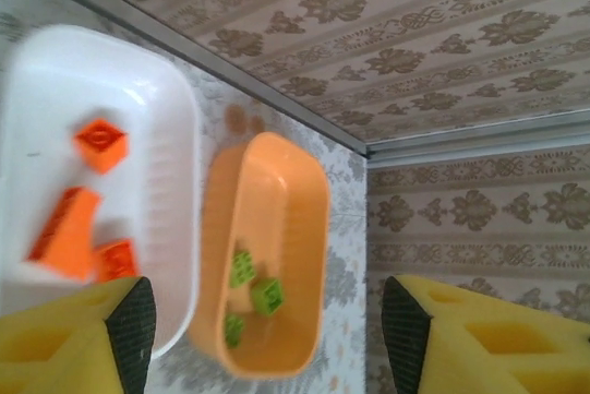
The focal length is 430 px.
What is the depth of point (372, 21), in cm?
44.9
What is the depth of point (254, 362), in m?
0.433
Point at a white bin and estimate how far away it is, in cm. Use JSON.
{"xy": [170, 107], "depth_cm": 41.3}
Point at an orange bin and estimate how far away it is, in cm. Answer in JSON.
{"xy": [311, 194], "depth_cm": 54.4}
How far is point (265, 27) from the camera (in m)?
0.476
